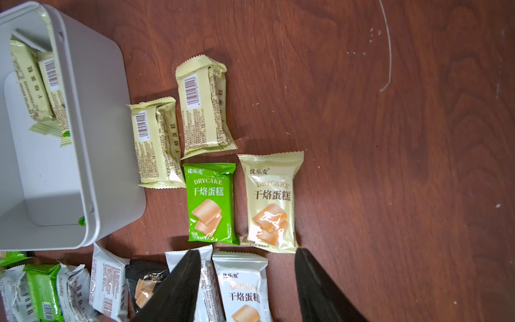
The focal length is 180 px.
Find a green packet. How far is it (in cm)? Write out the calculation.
Position in the image: (210, 189)
Edges: (188, 205), (233, 203)
Size in pixels = sqrt((233 - 188)^2 + (205 - 203)^2) = 45 px
Physical size: about 4.3 cm
Depth = focal length * physical size / size in pixels = 180 * 4.3 / 45 = 17.2 cm
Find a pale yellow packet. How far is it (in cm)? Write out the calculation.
Position in the image: (270, 171)
Edges: (270, 154), (275, 252)
Size in pixels = sqrt((275 - 270)^2 + (252 - 154)^2) = 98 px
Physical size: about 7.8 cm
Depth = focal length * physical size / size in pixels = 180 * 7.8 / 98 = 14.3 cm
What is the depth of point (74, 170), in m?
0.209
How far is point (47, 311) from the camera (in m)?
0.223
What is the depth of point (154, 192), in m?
0.191
